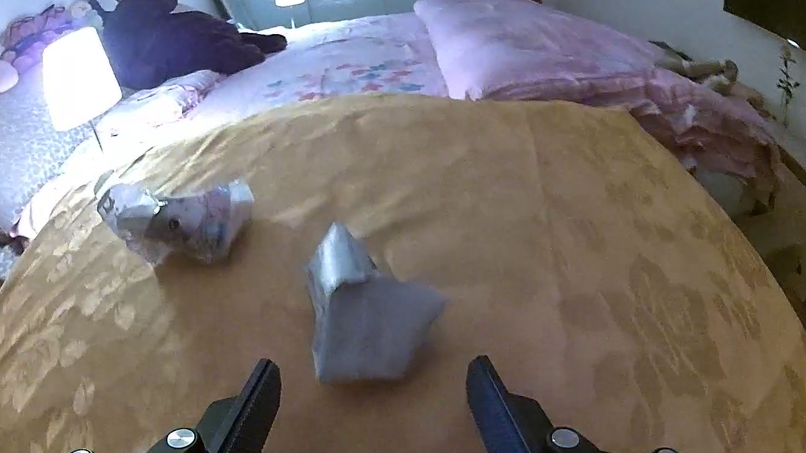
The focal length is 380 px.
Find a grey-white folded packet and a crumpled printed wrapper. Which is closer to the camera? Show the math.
Grey-white folded packet: at (365, 318), depth: about 13.0 cm
Crumpled printed wrapper: at (183, 227), depth: about 17.8 cm
Depths: 13.0 < 17.8
Closer: grey-white folded packet
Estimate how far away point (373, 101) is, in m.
0.341
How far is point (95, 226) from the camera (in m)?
0.247
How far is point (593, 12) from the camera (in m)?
2.225
